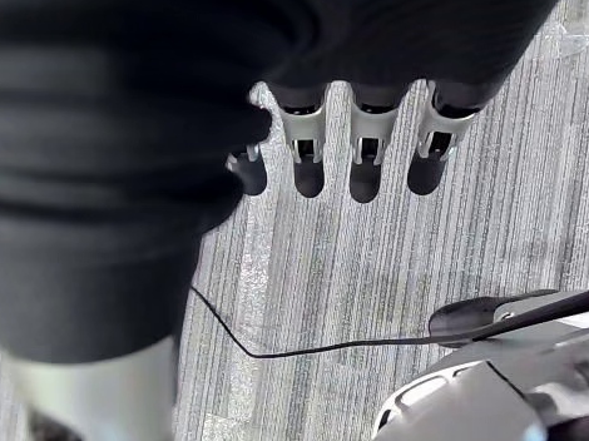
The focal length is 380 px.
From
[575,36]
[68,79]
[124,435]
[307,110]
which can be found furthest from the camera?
[575,36]

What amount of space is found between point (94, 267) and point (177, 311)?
0.064 ft

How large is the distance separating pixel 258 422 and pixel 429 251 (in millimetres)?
468

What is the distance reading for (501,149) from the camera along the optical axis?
0.62m

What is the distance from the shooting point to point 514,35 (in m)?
0.08

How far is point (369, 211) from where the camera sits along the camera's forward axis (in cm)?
68.0

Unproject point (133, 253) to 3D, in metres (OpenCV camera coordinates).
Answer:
(-0.026, 0.006, 0.062)

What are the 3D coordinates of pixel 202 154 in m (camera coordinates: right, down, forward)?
(-0.015, -0.011, 0.064)

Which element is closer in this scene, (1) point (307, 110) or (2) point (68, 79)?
(2) point (68, 79)

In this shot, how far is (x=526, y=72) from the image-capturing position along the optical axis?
24.78 inches

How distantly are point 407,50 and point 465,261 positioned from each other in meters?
0.60

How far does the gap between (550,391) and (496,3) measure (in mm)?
83

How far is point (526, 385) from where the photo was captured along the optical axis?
3.37 inches

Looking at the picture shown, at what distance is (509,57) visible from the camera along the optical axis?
0.297 ft

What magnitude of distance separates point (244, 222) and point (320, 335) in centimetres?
26.8

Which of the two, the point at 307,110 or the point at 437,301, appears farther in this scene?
the point at 437,301

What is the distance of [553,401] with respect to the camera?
0.261 ft

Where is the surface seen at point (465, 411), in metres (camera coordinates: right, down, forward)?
(0.040, 0.044, 0.083)

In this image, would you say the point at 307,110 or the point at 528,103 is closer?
the point at 307,110

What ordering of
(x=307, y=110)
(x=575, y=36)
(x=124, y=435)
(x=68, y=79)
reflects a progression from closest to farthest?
(x=68, y=79) < (x=124, y=435) < (x=307, y=110) < (x=575, y=36)

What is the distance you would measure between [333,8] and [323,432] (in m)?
0.73

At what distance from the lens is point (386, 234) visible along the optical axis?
66.3 cm

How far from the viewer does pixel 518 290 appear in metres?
0.58
